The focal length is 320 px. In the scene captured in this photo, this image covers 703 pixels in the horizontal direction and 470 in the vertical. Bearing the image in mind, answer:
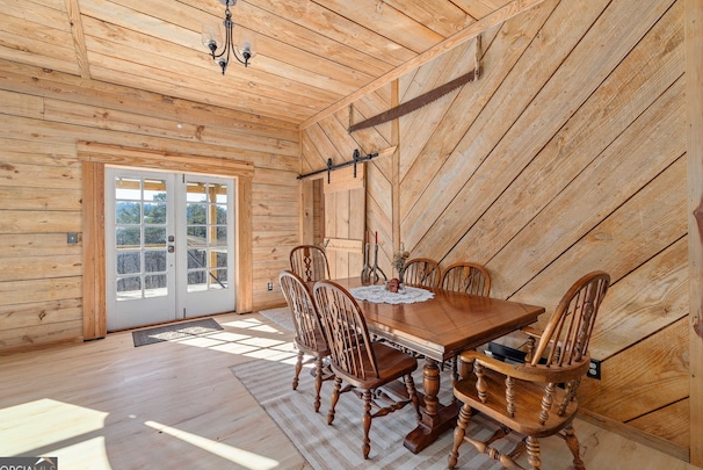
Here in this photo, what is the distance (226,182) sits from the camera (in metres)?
4.41

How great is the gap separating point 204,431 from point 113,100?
3.59 meters

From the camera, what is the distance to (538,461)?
1.30 m

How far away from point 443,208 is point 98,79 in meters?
3.82

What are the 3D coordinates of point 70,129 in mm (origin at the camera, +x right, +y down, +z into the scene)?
(-2938, -1105, 3353)

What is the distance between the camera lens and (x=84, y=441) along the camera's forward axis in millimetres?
1847

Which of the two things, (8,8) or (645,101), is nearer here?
(645,101)

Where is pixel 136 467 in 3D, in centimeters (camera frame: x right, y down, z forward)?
(-110, 119, 165)

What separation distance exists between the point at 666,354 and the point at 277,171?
436cm

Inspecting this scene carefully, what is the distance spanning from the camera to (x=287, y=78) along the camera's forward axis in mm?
3347

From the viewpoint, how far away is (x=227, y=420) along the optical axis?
6.68 ft

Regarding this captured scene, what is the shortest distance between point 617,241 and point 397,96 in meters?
2.22

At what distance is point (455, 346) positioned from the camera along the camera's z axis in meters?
1.44

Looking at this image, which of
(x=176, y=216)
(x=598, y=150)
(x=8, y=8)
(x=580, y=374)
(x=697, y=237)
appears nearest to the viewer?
(x=580, y=374)

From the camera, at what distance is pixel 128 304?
3785 mm

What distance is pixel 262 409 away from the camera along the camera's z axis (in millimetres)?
2160

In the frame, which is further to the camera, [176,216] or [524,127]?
[176,216]

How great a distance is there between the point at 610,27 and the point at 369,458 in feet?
9.11

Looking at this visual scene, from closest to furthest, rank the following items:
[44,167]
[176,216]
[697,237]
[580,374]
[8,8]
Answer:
[580,374], [697,237], [8,8], [44,167], [176,216]

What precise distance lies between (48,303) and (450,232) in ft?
13.2

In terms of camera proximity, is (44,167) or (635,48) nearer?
(635,48)

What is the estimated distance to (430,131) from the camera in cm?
283

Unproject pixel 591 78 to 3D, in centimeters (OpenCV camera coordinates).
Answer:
(146, -95, 191)
